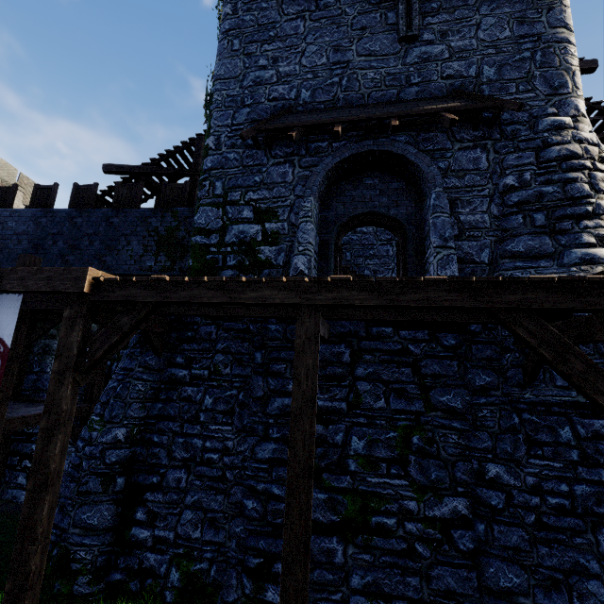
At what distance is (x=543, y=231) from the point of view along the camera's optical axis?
6418 mm

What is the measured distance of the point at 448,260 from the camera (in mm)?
6664

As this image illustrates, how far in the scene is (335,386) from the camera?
6324 millimetres

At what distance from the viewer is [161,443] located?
6395 mm

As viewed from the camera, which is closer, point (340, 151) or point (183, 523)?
point (183, 523)

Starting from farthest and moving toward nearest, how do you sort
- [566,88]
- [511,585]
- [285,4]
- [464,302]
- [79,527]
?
[285,4] > [566,88] > [79,527] > [511,585] > [464,302]

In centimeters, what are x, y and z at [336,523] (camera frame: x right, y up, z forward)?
(61, -392, 535)

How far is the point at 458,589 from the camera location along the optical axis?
15.9 ft

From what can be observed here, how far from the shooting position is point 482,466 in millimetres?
5406

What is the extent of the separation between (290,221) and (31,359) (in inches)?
430

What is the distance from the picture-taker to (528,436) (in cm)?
540

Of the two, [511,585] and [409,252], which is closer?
[511,585]

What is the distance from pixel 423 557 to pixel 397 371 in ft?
10.1

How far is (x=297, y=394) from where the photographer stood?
163 inches

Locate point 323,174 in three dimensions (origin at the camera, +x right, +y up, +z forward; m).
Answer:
(0.55, 3.32, 7.85)

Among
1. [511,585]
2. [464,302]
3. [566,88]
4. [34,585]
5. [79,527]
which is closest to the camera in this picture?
[464,302]

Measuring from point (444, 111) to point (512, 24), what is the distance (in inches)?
143

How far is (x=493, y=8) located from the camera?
7.95 metres

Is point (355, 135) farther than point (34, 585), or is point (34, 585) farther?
point (355, 135)

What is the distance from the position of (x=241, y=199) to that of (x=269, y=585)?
8.36 m

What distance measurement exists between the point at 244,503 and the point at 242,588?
127cm

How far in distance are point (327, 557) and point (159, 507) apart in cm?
337

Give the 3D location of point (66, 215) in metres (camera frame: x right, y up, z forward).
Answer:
(-8.98, 3.29, 11.52)
